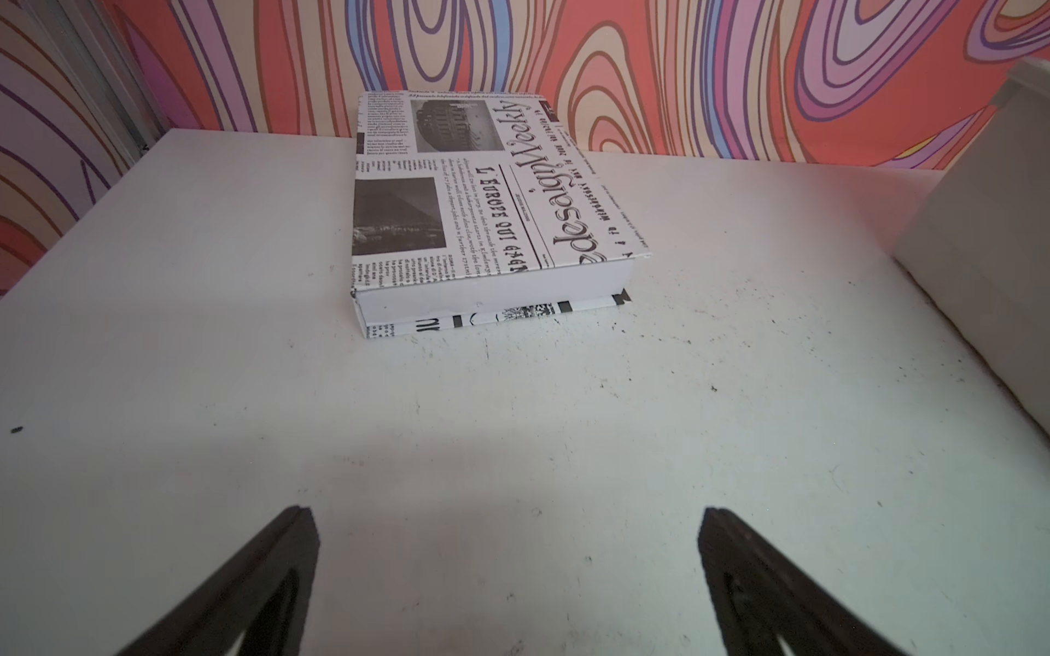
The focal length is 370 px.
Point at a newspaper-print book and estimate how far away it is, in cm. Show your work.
Pixel: (490, 222)
Endpoints: (353, 213), (620, 207)
Apparent size = √((620 − 353)² + (213 − 207)²) = 267 px
Physical size ≈ 17.9 cm
Depth = focal length × physical size / apparent size = 370 × 17.9 / 267 = 24.8 cm
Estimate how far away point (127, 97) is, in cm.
32.4
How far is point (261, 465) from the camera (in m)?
0.169
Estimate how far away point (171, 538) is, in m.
0.148
